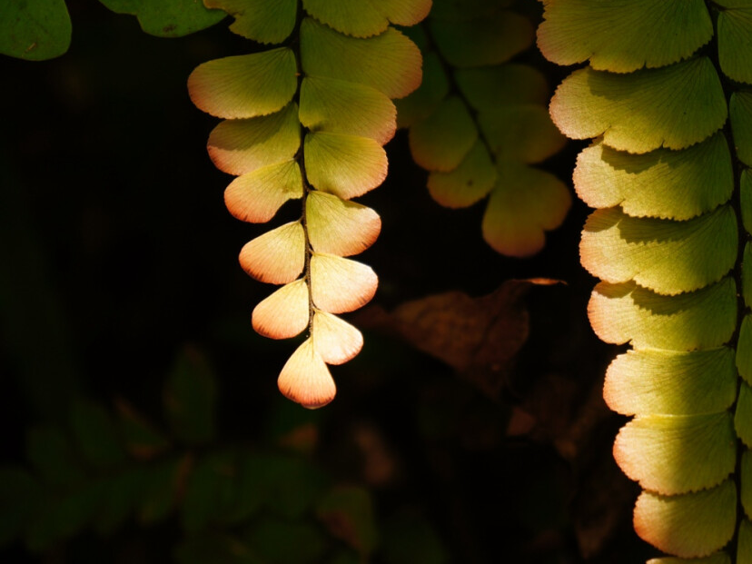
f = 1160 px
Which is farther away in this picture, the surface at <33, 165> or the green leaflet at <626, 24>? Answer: The surface at <33, 165>
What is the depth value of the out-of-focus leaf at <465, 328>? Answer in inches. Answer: 6.0 inches
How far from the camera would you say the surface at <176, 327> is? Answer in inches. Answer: 8.6 inches
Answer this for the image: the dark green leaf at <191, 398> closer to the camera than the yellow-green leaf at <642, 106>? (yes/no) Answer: No
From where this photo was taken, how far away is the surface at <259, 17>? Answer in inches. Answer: 5.1 inches
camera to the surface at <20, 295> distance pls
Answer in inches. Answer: 7.7 inches
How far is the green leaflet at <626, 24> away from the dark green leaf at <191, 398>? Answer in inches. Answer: 3.8 inches
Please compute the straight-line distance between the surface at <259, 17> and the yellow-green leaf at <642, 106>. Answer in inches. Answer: 1.7 inches
